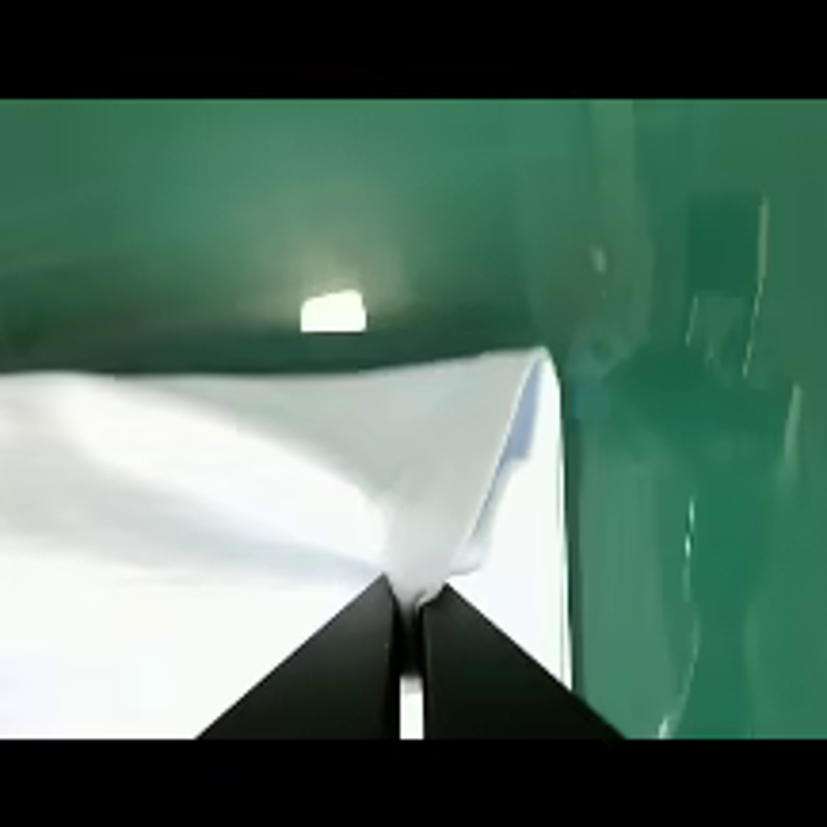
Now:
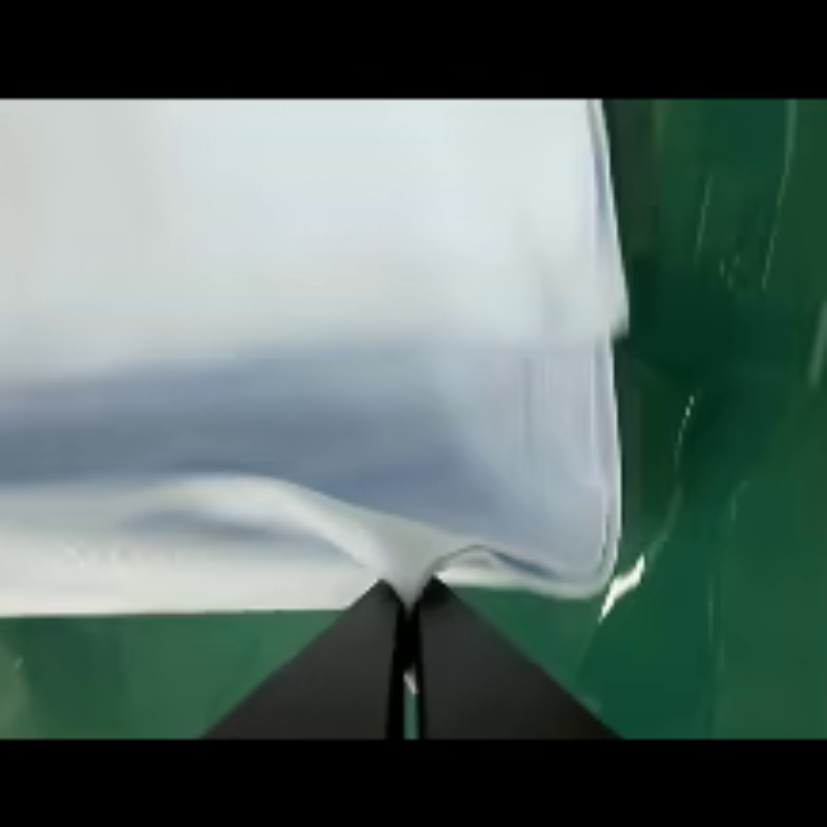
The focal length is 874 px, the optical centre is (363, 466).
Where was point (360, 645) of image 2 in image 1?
on the gripper
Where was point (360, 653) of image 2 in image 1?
on the gripper
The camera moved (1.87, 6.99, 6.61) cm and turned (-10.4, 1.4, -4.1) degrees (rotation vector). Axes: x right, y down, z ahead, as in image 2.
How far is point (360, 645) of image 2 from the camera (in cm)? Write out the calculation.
Same point in image 1: it moves with the camera, so can't triangulate
Depth by eye ≈ 13.1 cm
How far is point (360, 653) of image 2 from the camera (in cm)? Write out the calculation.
Same point in image 1: it moves with the camera, so can't triangulate
Depth by eye ≈ 12.8 cm
